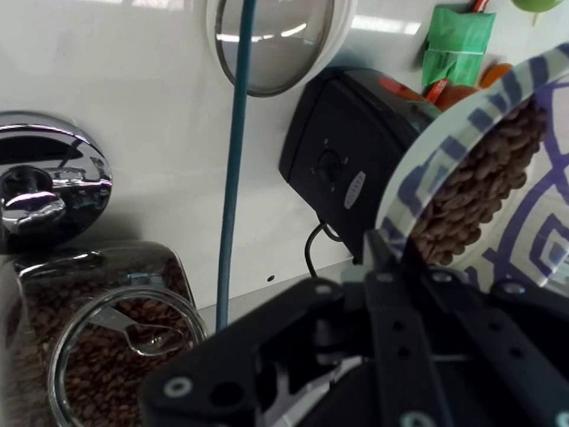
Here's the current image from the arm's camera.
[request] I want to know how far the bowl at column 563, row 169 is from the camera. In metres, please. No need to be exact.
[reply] 0.19
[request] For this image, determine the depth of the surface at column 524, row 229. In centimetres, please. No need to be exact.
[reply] 21
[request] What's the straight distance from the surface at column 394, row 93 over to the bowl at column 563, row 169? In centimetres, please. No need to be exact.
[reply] 25
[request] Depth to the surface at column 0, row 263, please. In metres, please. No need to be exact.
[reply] 0.40
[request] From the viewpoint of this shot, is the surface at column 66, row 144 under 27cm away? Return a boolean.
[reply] False
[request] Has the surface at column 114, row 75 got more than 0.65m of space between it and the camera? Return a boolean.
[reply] False
